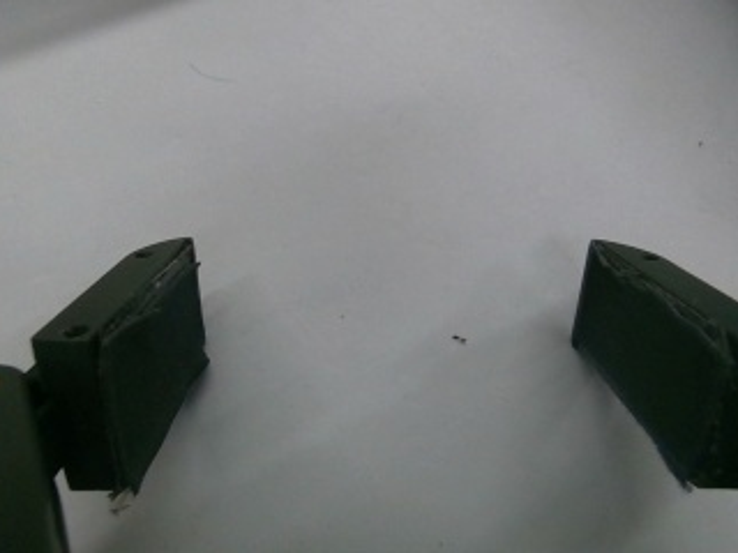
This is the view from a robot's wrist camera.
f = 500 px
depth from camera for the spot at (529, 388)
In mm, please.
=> ~100 millimetres
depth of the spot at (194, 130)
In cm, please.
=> ~12.5 centimetres
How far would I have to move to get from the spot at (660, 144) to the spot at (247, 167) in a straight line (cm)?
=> ~10.6 centimetres
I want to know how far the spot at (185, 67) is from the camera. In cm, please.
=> ~13.5 centimetres
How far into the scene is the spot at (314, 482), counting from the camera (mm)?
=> ~90 millimetres
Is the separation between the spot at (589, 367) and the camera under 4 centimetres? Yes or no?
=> No
